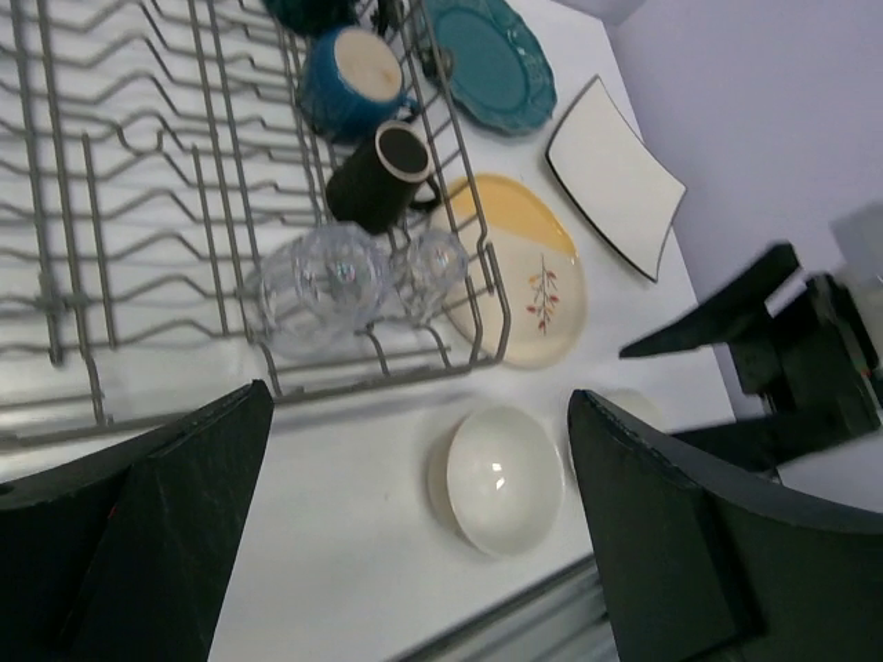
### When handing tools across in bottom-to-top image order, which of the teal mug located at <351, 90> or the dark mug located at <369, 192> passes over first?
the dark mug

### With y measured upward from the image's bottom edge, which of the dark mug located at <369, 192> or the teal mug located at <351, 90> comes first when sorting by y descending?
the teal mug

